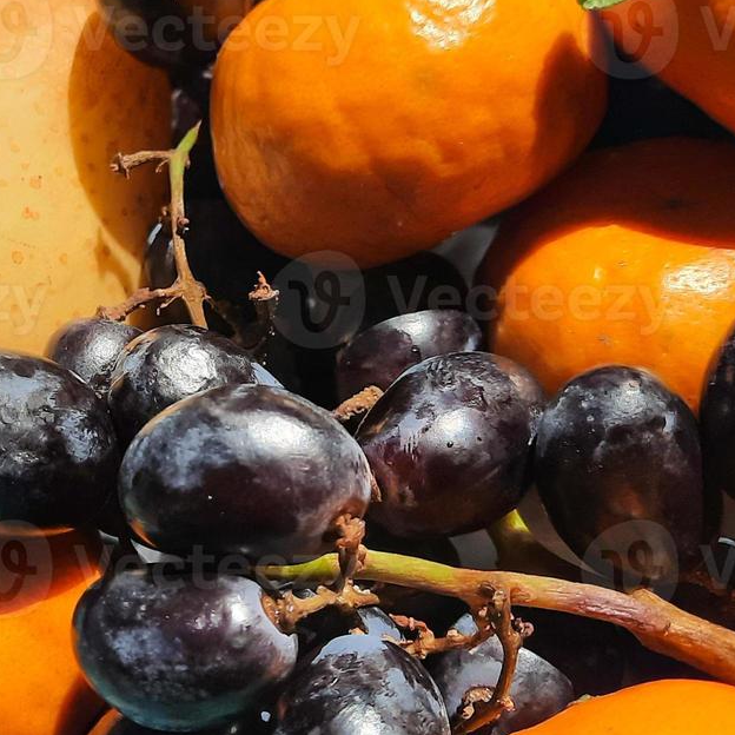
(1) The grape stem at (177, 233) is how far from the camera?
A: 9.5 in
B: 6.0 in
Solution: A: 9.5 in
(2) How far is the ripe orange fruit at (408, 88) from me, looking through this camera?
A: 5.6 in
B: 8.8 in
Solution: B: 8.8 in
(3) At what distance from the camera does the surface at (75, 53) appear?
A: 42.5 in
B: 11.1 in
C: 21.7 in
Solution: B: 11.1 in
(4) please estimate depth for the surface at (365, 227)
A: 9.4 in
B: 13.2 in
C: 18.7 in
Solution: A: 9.4 in
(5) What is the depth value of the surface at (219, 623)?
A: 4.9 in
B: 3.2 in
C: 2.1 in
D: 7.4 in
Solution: D: 7.4 in
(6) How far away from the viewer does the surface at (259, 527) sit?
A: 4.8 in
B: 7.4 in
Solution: B: 7.4 in
